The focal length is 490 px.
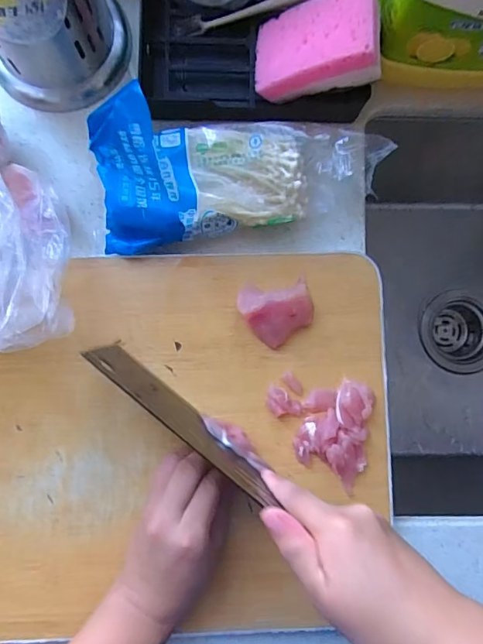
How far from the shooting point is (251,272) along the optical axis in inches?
15.53

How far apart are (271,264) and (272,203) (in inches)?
1.89

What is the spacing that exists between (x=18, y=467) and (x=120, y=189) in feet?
0.755

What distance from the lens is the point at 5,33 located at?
0.334m

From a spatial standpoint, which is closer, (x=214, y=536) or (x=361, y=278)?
(x=214, y=536)

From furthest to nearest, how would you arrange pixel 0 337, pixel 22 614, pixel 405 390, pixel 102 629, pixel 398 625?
pixel 405 390, pixel 22 614, pixel 102 629, pixel 0 337, pixel 398 625

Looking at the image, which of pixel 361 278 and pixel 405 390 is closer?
pixel 361 278

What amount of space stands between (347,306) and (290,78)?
0.180 m

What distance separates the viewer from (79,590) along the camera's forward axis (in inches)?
14.86

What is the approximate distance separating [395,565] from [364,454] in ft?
0.384

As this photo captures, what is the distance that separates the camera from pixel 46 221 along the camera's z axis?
0.360 metres

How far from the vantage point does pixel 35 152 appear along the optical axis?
415 mm

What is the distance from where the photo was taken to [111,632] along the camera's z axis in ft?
1.046

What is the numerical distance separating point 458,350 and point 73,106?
559mm

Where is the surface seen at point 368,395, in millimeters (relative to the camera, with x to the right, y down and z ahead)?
(100, 58, 382)

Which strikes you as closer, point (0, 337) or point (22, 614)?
point (0, 337)

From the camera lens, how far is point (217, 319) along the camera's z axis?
15.43 inches

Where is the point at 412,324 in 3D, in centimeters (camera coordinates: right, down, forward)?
(22.3, 0.4, 63.4)

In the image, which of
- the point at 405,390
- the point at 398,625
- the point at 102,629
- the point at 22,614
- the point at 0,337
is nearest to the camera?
the point at 398,625

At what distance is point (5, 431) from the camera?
0.379 metres

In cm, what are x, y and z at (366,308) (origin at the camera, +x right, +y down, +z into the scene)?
(10.2, -1.1, 39.8)

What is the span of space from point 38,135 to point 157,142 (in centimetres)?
11.9

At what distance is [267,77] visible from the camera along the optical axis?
1.228ft
